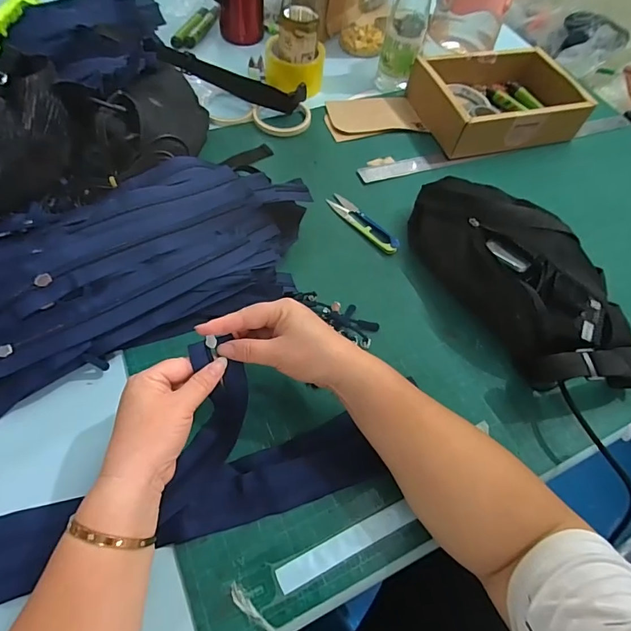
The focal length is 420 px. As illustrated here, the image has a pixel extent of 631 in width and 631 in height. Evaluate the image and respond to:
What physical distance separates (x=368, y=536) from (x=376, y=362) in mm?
156

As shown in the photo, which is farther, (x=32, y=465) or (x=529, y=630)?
(x=32, y=465)

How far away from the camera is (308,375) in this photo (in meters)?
0.35

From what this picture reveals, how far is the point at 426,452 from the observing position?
346mm

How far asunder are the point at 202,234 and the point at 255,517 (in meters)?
0.29

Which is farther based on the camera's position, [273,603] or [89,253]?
[89,253]

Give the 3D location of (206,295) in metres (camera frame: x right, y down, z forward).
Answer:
(-0.118, -0.021, 0.449)

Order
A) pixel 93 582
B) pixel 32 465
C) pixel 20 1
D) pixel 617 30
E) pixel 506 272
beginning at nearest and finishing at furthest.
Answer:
1. pixel 93 582
2. pixel 32 465
3. pixel 506 272
4. pixel 20 1
5. pixel 617 30

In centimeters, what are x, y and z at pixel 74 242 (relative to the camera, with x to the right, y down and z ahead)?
(-23.1, -7.0, 39.4)

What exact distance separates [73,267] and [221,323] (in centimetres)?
15.2

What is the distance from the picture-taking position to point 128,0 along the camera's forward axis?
720mm

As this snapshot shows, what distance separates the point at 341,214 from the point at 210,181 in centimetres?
17.4

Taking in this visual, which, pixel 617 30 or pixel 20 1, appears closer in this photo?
pixel 20 1

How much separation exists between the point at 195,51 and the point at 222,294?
20.62 inches

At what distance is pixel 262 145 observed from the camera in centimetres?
61.2

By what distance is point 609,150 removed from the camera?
2.209ft

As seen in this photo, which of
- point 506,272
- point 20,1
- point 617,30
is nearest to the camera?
point 506,272

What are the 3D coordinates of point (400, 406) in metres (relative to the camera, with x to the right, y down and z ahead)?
(0.070, 0.076, 0.348)

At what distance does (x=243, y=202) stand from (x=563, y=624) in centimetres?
46.0

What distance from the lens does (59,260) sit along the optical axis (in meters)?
0.38

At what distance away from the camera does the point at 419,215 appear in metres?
0.53

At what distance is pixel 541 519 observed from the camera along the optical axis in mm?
326

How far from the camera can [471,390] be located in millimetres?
452
